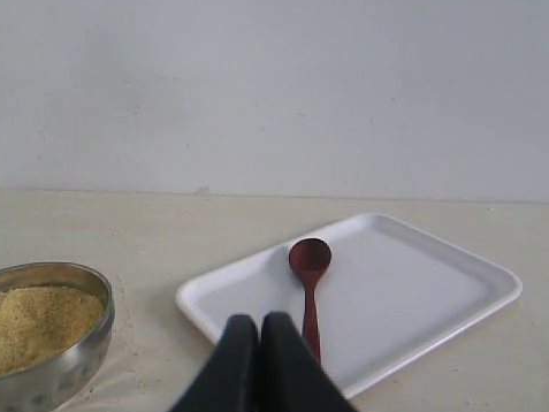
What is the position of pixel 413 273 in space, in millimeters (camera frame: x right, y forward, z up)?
(130, 535, -63)

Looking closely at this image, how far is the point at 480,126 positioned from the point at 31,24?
0.527 m

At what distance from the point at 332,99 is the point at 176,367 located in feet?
1.146

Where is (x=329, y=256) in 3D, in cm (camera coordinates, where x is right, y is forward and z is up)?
(5.2, 53.9, -4.7)

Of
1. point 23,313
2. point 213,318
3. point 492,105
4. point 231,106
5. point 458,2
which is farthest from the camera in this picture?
point 231,106

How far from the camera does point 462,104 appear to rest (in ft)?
2.030

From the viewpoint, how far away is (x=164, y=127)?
2.287 ft

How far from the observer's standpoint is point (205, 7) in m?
0.620

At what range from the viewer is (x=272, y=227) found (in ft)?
2.084

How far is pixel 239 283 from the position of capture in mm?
532

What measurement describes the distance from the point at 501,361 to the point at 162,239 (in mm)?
359

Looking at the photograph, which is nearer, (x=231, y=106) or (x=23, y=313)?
(x=23, y=313)

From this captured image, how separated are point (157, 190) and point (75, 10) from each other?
0.235 meters

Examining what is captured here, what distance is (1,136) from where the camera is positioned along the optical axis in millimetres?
746

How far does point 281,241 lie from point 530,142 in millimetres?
290

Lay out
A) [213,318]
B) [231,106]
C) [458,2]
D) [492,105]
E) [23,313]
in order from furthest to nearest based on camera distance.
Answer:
[231,106]
[492,105]
[458,2]
[213,318]
[23,313]

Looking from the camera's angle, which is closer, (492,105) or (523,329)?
(523,329)

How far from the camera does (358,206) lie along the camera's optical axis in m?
0.672

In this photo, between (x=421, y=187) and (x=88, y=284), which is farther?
(x=421, y=187)

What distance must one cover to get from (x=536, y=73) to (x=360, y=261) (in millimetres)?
266

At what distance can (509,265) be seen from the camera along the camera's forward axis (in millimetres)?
544

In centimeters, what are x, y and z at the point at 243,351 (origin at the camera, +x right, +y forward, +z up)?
(-0.5, 9.7, -2.5)

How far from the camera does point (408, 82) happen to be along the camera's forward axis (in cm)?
61.8
